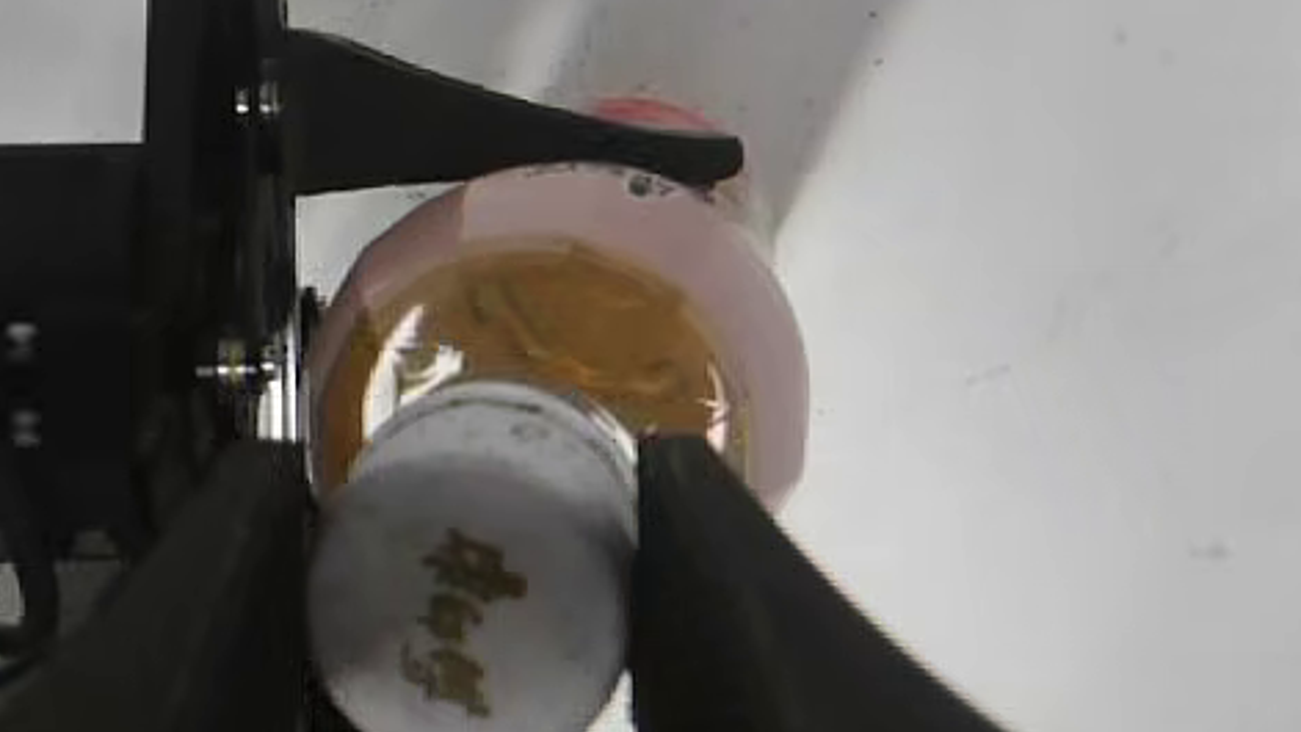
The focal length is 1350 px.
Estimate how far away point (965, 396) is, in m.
0.316
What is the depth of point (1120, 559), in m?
0.317
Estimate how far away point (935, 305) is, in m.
0.313
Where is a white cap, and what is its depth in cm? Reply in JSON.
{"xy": [468, 598], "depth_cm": 10.4}
